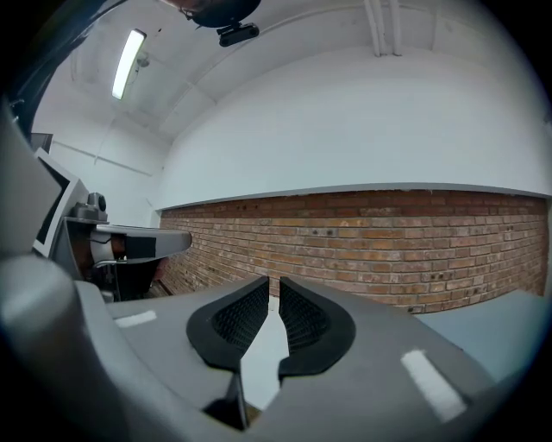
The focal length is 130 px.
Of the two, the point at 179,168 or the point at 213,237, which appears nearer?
the point at 213,237

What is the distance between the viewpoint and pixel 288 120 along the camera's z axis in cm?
78.6

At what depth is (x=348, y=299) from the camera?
0.067 meters

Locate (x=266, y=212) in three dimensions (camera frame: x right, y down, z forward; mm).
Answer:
(-51, -30, 914)

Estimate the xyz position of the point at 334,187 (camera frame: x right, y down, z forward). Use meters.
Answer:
(0.300, -0.146, 0.608)

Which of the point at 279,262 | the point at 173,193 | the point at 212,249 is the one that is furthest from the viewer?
the point at 173,193

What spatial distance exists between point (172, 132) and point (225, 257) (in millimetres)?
3049

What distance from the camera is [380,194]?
0.580 m

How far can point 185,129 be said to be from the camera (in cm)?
207.5

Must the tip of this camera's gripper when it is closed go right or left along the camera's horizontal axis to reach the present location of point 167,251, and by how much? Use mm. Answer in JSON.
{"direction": "left", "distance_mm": 117}

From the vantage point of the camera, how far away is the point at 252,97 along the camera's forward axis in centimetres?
107.8

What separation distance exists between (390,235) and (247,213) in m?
0.933

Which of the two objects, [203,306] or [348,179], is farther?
[348,179]

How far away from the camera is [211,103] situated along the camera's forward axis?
1574 mm

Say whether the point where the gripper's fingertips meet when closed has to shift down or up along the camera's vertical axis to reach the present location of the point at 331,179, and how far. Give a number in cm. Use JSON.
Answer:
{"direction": "up", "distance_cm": 23.9}

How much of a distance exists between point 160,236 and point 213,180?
109.8 cm

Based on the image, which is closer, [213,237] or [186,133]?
[213,237]

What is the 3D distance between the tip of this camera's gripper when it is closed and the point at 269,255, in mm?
767

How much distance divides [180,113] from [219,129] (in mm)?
1491

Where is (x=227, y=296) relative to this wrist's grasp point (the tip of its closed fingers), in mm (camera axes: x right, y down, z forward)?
(-23, -2, -33)

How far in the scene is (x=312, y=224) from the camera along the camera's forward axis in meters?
0.743

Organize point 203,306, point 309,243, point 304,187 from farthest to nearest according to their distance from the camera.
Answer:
point 309,243 > point 304,187 > point 203,306

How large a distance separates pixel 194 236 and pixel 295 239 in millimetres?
1191

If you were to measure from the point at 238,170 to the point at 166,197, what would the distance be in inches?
65.71

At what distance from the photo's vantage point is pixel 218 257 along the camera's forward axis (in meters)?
1.084

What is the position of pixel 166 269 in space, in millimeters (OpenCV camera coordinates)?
(-1805, 882, 1712)

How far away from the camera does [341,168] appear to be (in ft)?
1.887
